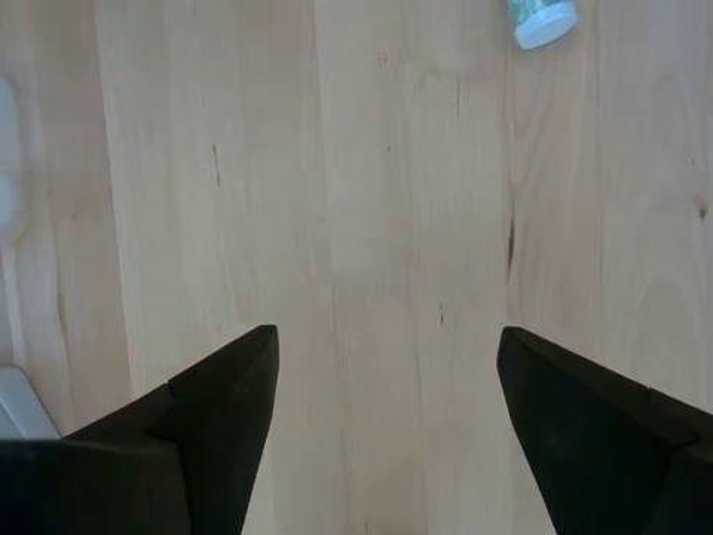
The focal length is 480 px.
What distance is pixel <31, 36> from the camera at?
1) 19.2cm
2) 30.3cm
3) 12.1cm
2
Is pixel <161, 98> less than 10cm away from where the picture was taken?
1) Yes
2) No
2
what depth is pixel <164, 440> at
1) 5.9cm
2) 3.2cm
1
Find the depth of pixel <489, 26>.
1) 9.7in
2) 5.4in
1
